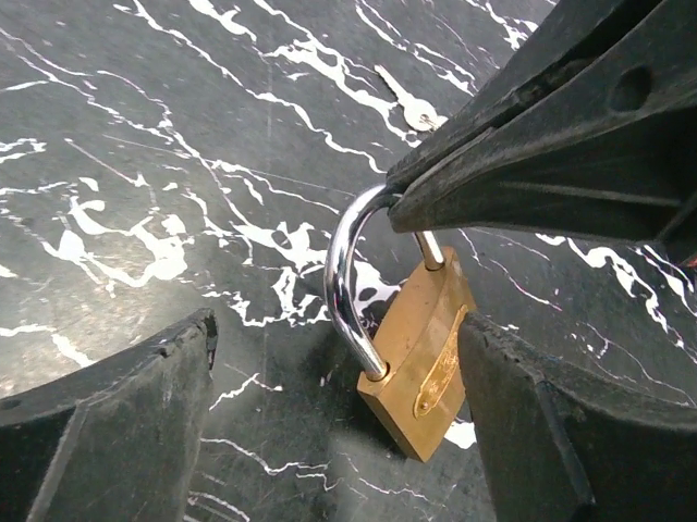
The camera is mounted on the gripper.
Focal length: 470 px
> how much behind the point at 337,253 is the point at 108,119
3.6cm
> Kindly provide the distance between the point at 108,119 and the point at 585,425.
17.8cm
> In this picture, how far from the camera is the point at 585,425?
7.2cm
> Does the gap between the lens and the point at 541,406 exceed 4.1cm? Reply YES or NO.
YES
> What is the distance between the point at 541,406 and the point at 260,28, measured point to point?
20.9cm
> Work out how far the point at 392,430 is from the camera's viewpoint.
16.2cm
> Length of the straight line joining the point at 113,74 and the point at 337,253?
11.9cm
> How far does the camera sit from the point at 113,74?
17.8cm
